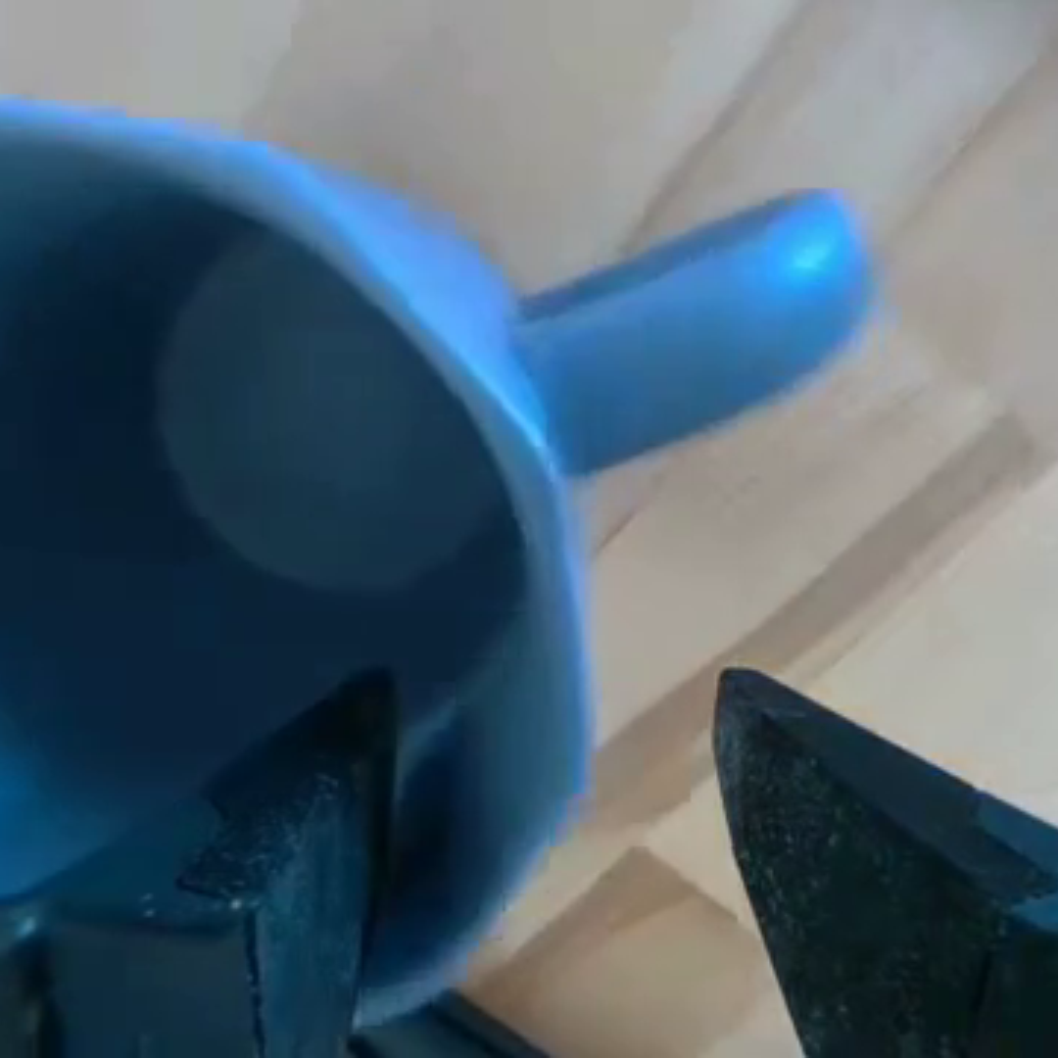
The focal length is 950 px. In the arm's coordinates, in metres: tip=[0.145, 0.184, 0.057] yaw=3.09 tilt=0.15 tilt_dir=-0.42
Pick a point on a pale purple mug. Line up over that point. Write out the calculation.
Pale purple mug: pixel (74, 504)
Where the gripper would land: (552, 704)
Gap right in the image ~ -0.076 m
Gap up in the image ~ 0.012 m
Image right, in the arm's axes = (cos(yaw), sin(yaw)) = (cos(3.09), sin(3.09)) = (-0.999, 0.052)
Image up, in the arm's axes = (-sin(yaw), cos(yaw)) = (-0.052, -0.999)
Move = gap right * image right + gap up * image up = -0.076 * (-0.999, 0.052) + 0.012 * (-0.052, -0.999) = (0.075, -0.016) m
Target = tip + move = (0.145, 0.184) + (0.075, -0.016) = (0.220, 0.168) m
Distance to move = sqrt(0.075**2 + (-0.016)**2) = 0.077 m
Lined up to begin with (within 0.02 m)? 0.077 >= 0.02, so no
